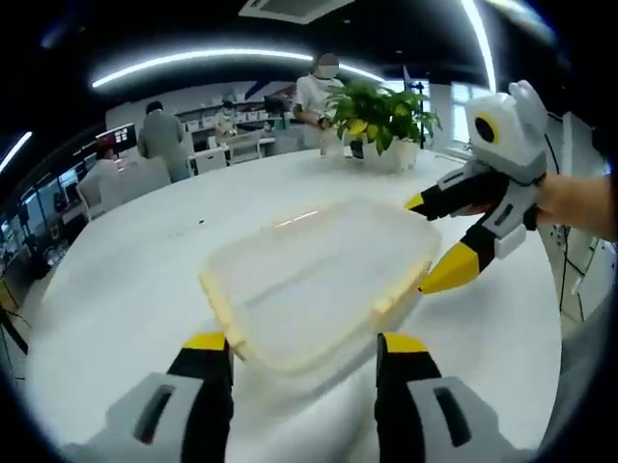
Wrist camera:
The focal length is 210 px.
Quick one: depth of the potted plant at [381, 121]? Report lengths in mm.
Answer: 501 millimetres.
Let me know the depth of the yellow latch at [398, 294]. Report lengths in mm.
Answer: 107 millimetres.
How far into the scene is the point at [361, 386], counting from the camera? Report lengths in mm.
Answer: 114 millimetres.
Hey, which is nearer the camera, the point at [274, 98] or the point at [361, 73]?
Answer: The point at [274, 98].
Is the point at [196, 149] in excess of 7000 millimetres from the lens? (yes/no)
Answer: No.
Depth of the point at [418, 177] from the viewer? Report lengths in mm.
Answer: 580 millimetres.
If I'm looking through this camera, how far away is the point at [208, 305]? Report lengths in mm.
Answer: 186 millimetres.
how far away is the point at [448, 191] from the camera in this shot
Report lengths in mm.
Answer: 159 millimetres.
